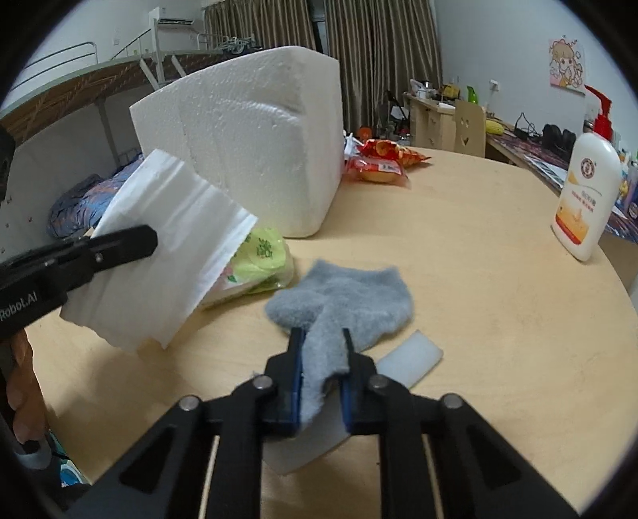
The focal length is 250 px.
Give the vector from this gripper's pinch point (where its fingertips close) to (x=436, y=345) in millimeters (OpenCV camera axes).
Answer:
(69, 8, 1)

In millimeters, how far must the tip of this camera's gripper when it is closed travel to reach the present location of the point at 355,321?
22

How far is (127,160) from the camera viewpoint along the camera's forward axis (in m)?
1.741

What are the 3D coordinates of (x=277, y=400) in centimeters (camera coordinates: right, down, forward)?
(-1.4, 4.3, 7.3)

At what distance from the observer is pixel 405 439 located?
5.2 cm

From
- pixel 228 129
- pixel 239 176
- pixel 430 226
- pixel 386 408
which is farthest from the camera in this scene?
pixel 430 226

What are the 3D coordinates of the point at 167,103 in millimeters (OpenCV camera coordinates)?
(-125, -138, 136)

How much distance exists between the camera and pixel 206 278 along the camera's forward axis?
0.144 metres

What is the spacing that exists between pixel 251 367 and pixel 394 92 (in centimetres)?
361.8

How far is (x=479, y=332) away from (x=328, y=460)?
119 millimetres

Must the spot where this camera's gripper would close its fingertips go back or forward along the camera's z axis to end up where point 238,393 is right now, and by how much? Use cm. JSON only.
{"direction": "back", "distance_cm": 5.9}

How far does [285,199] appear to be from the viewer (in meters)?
0.188

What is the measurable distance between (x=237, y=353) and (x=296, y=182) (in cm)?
12.7

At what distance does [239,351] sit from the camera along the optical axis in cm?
14.1

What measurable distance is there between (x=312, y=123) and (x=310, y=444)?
20.0 cm

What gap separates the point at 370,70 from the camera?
7.842 ft

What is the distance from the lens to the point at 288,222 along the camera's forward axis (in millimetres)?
205

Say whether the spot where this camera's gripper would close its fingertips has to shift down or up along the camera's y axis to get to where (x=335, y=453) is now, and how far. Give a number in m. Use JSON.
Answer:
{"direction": "down", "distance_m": 0.051}

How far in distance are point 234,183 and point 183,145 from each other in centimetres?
6.0

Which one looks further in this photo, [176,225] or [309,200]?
[309,200]

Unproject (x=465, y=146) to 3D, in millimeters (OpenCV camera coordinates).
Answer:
(567, -485, 734)

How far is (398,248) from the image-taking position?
196 millimetres

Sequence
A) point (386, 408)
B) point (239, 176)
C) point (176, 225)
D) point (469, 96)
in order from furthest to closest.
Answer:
1. point (469, 96)
2. point (239, 176)
3. point (176, 225)
4. point (386, 408)

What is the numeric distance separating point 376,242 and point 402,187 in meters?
0.123

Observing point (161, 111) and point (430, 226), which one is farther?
point (430, 226)

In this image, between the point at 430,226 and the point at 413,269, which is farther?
the point at 430,226

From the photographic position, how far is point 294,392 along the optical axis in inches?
3.00
